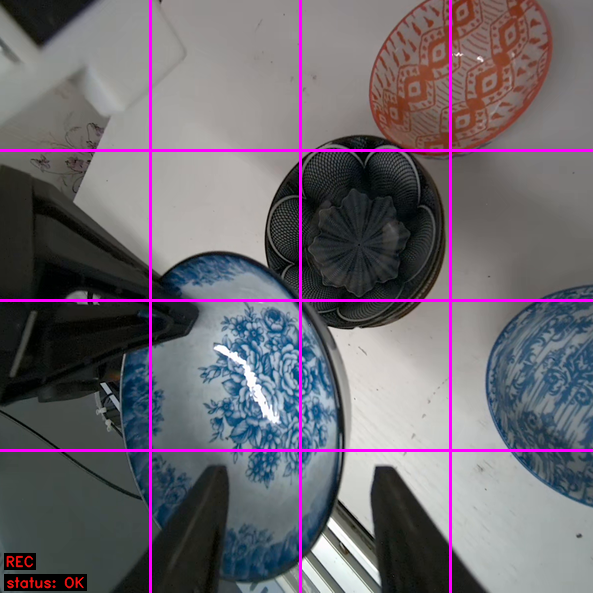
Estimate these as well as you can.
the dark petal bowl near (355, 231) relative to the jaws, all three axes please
Right: 4.6 centimetres / up: 1.6 centimetres / forward: 18.3 centimetres.
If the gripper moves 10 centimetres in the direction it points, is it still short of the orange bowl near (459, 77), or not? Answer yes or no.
Yes.
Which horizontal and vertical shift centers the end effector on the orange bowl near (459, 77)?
Right: 13.6 centimetres / up: 11.5 centimetres.
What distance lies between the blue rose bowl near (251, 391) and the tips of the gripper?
8.6 centimetres.
